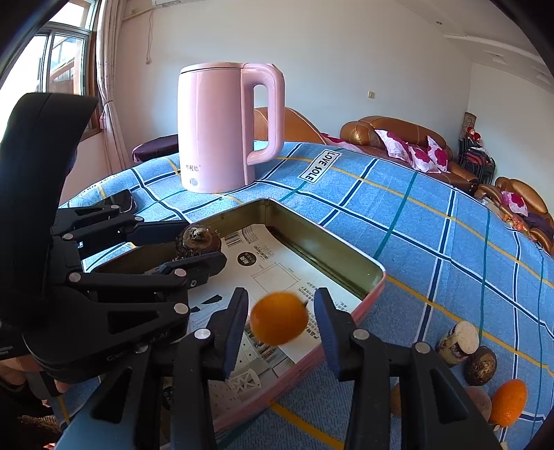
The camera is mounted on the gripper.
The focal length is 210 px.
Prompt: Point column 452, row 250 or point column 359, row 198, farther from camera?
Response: point column 359, row 198

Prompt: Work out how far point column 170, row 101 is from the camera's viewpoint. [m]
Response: 1.562

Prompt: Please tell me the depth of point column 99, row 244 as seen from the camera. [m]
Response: 0.107

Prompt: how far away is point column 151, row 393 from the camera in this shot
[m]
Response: 0.045

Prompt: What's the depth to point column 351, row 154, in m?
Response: 0.358

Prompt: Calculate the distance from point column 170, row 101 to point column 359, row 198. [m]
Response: 2.162

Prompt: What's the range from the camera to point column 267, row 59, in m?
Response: 1.569

